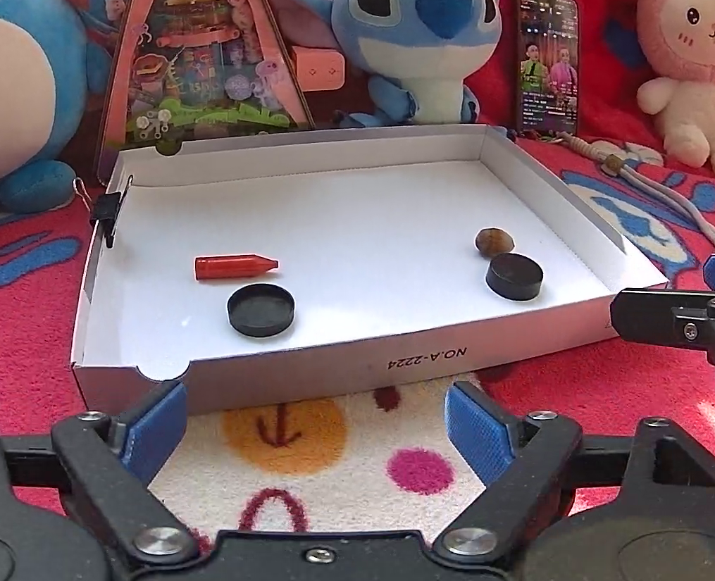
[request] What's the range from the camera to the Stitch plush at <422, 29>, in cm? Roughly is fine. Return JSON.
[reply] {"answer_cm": 36}
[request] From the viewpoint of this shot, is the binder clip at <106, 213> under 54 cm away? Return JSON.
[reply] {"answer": true}
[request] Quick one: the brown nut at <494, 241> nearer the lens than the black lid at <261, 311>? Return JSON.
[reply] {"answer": false}
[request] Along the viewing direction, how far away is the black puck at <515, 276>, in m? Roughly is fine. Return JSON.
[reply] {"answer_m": 0.29}
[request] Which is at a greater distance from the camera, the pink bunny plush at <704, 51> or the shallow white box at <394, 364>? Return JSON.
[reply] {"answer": "pink bunny plush"}
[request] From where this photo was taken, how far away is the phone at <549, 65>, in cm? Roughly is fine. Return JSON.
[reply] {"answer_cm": 49}
